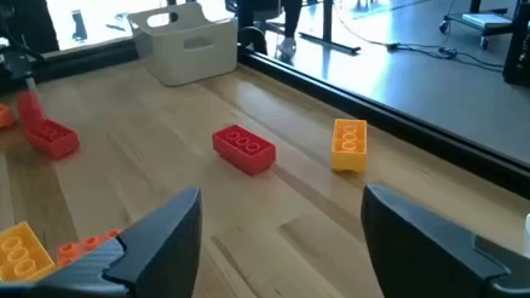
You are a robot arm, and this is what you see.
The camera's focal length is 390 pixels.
Q1. Suppose this photo were printed on window glass so it reads correctly from indoors. Seen from indoors, is the red block located at <240, 147> to the right or left of the yellow-orange block located at <22, 263>?
[A] right
[B] left
A1. A

Q2. If a robot asked for the leftmost of the yellow-orange block located at <22, 263> and the red block located at <240, 147> picked the yellow-orange block located at <22, 263>, did it make a mistake?
[A] no
[B] yes
A2. A

